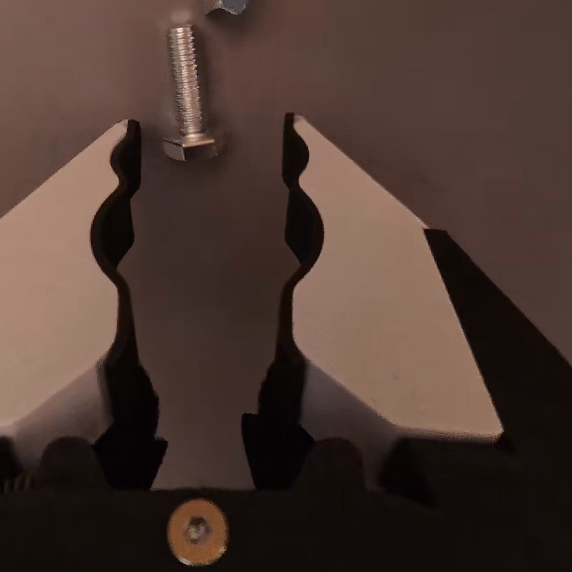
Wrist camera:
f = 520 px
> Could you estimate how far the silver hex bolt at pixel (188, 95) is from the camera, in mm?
approx. 138 mm
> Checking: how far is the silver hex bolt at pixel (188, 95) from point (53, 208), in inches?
approx. 2.5 in
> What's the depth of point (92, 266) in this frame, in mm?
approx. 84 mm
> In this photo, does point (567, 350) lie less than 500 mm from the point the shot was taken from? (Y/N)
Y
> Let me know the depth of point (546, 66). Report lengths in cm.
approx. 18.3 cm
